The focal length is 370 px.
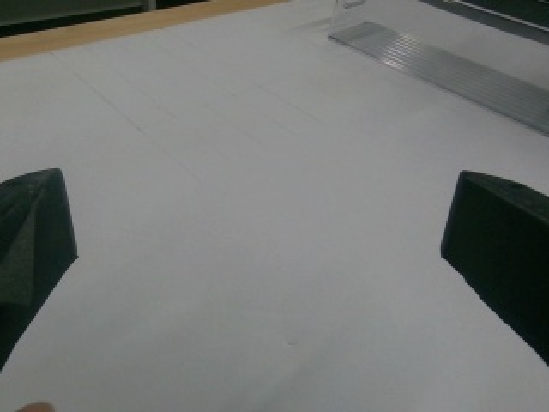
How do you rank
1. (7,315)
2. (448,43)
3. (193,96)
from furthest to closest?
(448,43)
(193,96)
(7,315)

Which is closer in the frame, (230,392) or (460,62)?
(230,392)

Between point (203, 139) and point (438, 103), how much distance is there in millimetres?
225

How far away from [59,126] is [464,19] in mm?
373

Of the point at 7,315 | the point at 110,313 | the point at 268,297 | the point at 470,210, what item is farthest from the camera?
the point at 268,297

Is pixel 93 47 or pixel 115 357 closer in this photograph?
pixel 115 357

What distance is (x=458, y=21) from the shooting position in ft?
1.215

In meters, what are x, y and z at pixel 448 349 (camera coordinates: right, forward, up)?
(0.080, 0.179, -0.066)

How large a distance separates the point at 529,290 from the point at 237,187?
174 mm

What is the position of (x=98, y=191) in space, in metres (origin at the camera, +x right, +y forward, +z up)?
(-0.104, 0.210, 0.009)

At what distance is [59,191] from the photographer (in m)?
0.078

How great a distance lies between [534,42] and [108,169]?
36.1 centimetres

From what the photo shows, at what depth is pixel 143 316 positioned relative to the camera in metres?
0.162

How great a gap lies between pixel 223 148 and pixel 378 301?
141mm

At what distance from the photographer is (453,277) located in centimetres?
21.0

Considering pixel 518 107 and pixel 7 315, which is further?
pixel 518 107

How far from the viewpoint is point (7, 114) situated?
0.815ft

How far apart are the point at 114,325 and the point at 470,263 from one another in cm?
13.9

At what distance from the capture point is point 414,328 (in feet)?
0.601

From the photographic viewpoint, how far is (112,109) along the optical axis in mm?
271

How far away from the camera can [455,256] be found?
9.5 centimetres

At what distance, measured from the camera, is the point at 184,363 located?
0.497 ft

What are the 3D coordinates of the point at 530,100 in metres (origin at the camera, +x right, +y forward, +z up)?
(0.229, 0.354, 0.095)
